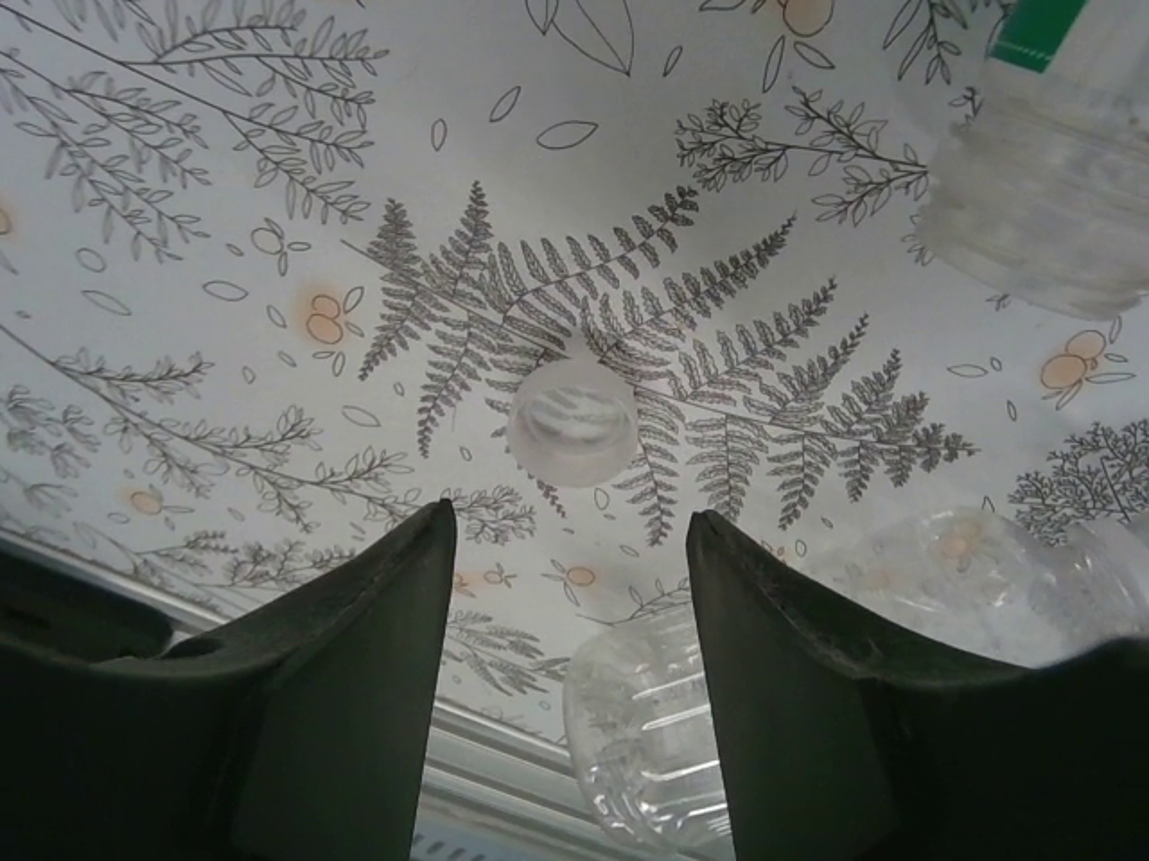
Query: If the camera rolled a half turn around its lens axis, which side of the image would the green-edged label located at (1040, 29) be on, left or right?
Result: Left.
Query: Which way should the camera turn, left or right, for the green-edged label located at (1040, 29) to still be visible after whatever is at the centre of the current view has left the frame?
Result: Right.
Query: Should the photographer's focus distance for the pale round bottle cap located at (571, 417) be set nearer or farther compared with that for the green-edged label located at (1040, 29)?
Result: Farther.
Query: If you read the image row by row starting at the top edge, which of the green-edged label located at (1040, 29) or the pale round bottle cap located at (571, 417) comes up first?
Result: The green-edged label.
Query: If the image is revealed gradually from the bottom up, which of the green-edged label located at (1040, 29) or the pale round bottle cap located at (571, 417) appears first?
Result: The pale round bottle cap.
